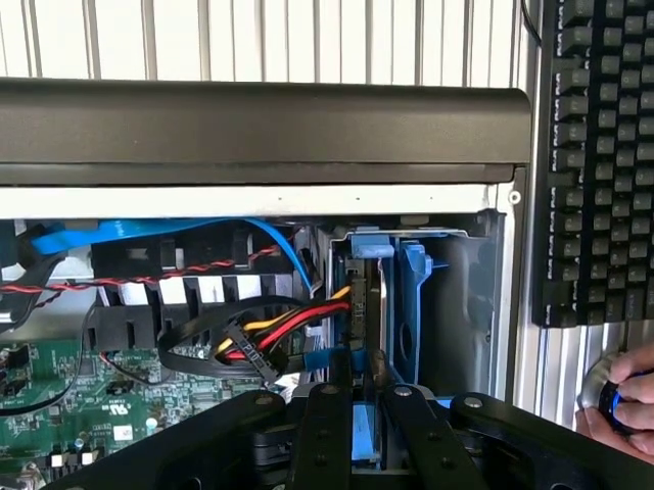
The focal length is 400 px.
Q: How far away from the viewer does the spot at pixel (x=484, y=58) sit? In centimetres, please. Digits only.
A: 31.8
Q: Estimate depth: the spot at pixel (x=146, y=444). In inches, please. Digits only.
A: 3.2
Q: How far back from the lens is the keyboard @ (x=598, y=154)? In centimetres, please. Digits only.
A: 30.2
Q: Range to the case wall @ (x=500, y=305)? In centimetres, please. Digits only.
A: 16.4
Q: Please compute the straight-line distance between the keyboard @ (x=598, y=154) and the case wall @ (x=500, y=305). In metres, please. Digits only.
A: 0.216
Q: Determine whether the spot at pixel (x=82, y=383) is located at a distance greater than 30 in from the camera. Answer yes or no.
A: no
